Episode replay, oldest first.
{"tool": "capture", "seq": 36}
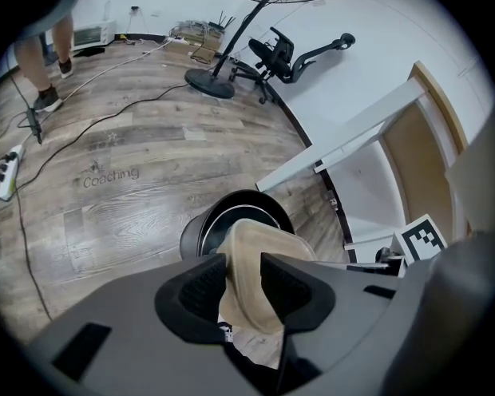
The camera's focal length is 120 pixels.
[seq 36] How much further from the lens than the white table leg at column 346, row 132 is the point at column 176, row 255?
approx. 0.072 m
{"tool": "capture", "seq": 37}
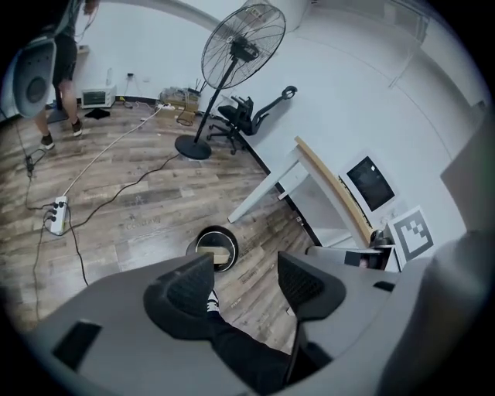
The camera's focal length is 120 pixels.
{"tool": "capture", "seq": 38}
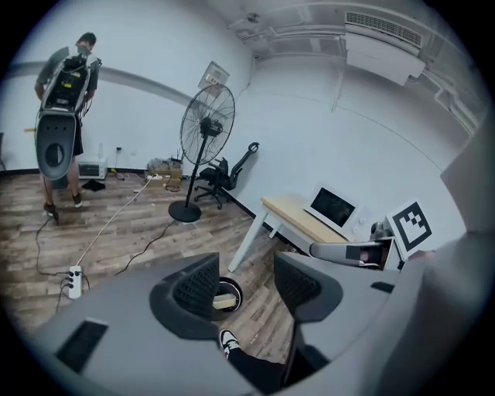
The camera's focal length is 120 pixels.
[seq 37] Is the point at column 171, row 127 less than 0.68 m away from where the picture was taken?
no
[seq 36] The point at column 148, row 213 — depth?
approx. 0.341 m
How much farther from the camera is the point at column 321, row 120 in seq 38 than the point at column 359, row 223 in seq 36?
0.366 m
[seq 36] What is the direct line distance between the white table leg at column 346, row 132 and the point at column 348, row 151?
approx. 1.102 m
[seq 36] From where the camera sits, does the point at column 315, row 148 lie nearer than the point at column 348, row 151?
yes
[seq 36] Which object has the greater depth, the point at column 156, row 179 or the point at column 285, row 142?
the point at column 285, row 142
